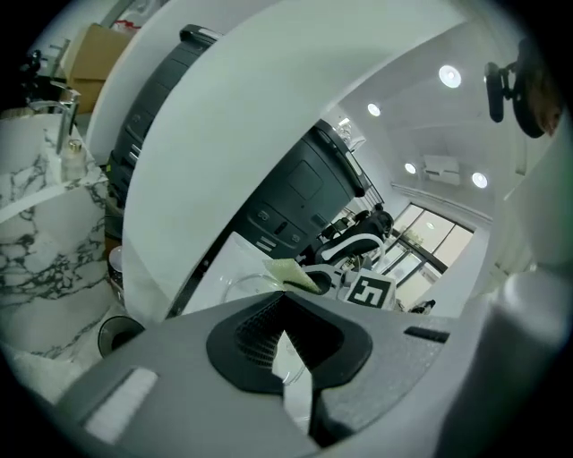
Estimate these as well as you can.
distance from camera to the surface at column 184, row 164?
19.5 cm
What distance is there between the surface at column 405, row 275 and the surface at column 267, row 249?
550.4 cm
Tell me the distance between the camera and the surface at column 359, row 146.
479.1 cm
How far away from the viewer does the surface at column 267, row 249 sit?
74.8 cm
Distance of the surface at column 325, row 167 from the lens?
58.6 cm
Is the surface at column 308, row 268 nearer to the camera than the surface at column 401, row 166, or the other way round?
the surface at column 308, row 268
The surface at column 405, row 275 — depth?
370.5 cm
